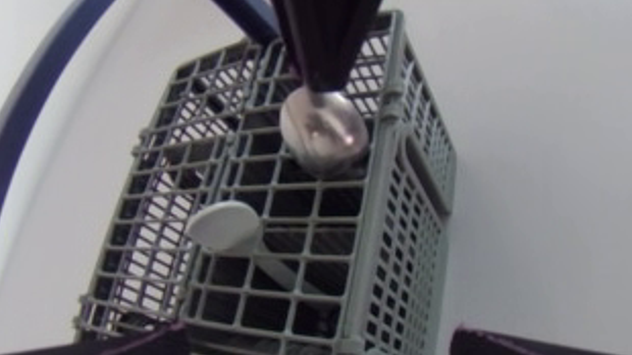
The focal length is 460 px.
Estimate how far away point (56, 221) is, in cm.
50.0
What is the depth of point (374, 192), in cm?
16.3
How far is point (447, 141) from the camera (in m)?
0.272
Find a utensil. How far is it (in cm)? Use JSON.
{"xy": [323, 123], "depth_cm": 15.8}
